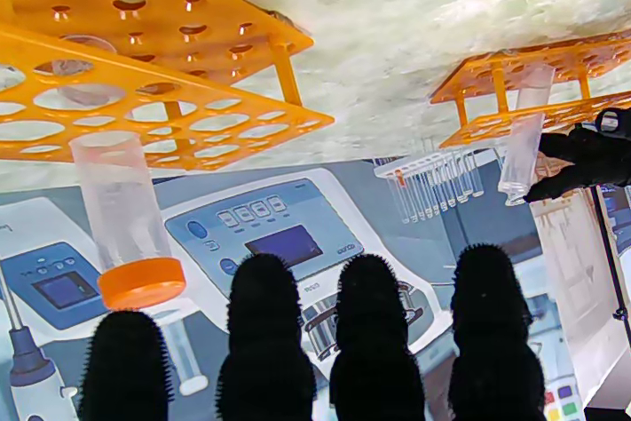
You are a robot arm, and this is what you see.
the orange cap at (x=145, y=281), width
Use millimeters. approx. 20 millimeters
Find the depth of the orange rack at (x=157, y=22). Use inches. approx. 8.8 inches
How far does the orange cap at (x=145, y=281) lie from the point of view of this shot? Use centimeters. approx. 20.6 centimeters
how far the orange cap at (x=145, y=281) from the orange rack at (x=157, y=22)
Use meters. approx. 0.122 meters
